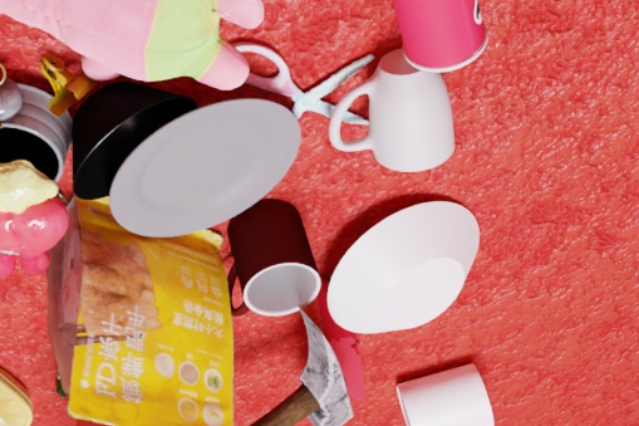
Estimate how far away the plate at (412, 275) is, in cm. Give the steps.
Edge pixels: (334, 322), (475, 217)
True span ≈ 17.5 cm
Span in pixels = √((475 − 334)² + (322 − 217)²) = 176 px
Focal length ≈ 1150 px
Depth = focal length × true span ÷ span in pixels = 1150 × 17.5 ÷ 176 = 114.3 cm
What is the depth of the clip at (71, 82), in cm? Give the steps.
Edge pixels: (40, 58), (91, 91)
True span ≈ 4.9 cm
Span in pixels = √((91 − 40)² + (91 − 58)²) = 61 px
Depth = focal length × true span ÷ span in pixels = 1150 × 4.9 ÷ 61 = 92.4 cm
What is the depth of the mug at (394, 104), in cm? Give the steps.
Edge pixels: (329, 124), (453, 124)
True span ≈ 10.7 cm
Span in pixels = 453 − 329 = 124 px
Depth = focal length × true span ÷ span in pixels = 1150 × 10.7 ÷ 124 = 99.2 cm
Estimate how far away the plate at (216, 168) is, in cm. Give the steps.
Edge pixels: (113, 218), (296, 117)
True span ≈ 18.1 cm
Span in pixels = √((296 − 113)² + (218 − 117)²) = 209 px
Depth = focal length × true span ÷ span in pixels = 1150 × 18.1 ÷ 209 = 99.6 cm
